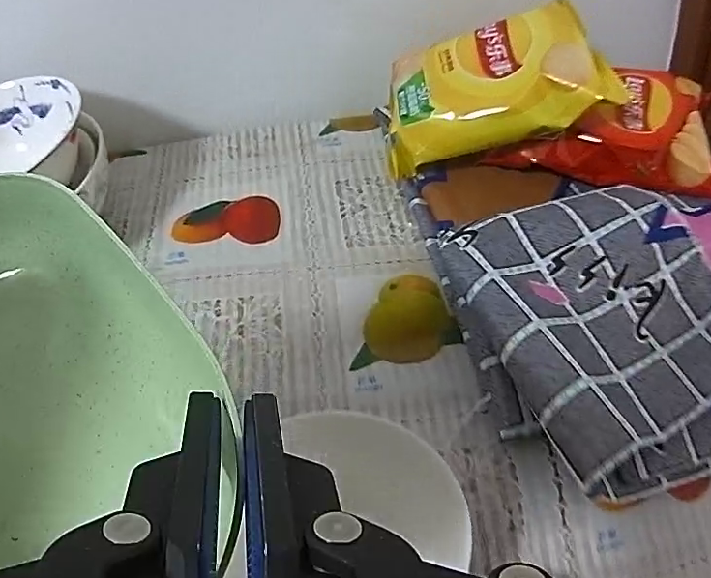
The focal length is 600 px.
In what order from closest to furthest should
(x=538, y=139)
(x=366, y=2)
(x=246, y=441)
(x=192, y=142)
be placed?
(x=246, y=441) < (x=538, y=139) < (x=366, y=2) < (x=192, y=142)

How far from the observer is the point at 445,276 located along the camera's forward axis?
38.1 cm

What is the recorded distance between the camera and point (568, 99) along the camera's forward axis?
0.375 meters

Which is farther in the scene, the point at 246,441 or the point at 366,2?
the point at 366,2

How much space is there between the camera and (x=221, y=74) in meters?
0.488

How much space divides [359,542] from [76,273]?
11.6cm

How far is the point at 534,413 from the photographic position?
284 mm

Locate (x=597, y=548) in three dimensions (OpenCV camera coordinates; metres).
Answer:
(0.133, 0.135, 0.277)

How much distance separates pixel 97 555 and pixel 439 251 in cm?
35.1

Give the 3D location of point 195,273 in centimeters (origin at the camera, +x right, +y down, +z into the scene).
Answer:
(-11.1, -1.1, 40.6)

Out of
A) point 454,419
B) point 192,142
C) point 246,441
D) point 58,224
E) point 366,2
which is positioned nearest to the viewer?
point 246,441

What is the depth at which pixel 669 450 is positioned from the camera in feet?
0.938

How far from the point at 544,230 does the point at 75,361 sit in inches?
11.56

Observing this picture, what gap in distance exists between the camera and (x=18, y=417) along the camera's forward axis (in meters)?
0.147

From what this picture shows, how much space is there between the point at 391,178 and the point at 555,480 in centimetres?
26.4

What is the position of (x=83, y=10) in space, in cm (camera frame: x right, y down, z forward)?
(-21.6, -23.2, 41.6)

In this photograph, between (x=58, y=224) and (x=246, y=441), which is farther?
(x=58, y=224)

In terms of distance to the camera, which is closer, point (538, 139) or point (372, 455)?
point (372, 455)

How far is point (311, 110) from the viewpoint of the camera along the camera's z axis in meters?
0.529

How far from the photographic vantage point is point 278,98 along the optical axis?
20.29 inches

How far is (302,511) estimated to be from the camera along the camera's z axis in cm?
8.5

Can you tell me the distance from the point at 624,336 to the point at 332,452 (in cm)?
18.2

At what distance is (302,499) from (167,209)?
0.403m
